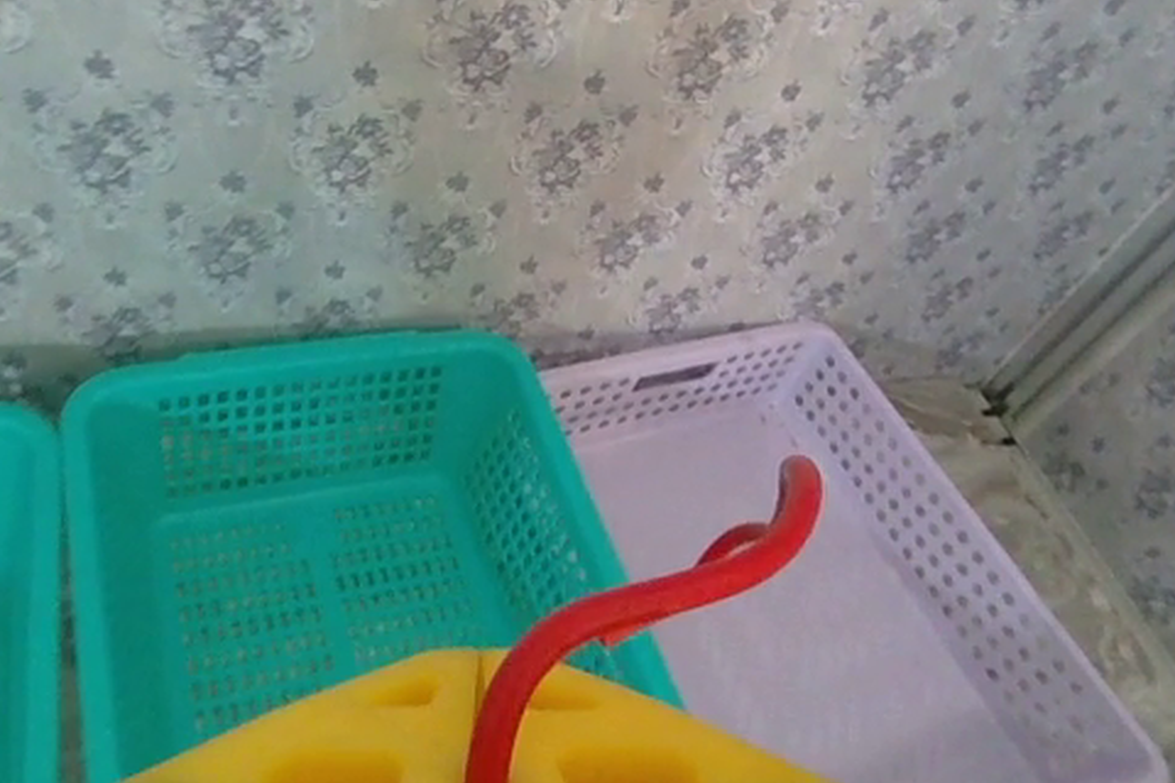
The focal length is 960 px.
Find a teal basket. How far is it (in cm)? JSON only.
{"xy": [302, 515], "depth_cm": 59.2}
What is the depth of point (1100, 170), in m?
0.634
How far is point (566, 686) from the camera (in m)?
0.081
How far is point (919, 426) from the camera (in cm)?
76.4
